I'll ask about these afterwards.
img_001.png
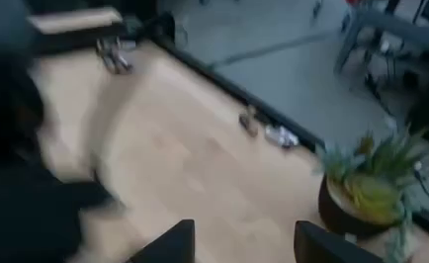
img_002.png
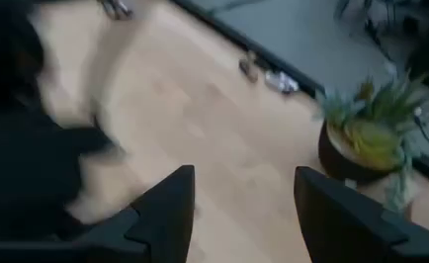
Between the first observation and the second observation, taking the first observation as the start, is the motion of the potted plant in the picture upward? yes
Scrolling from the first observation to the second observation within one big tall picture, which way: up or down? down
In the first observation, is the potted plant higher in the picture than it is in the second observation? no
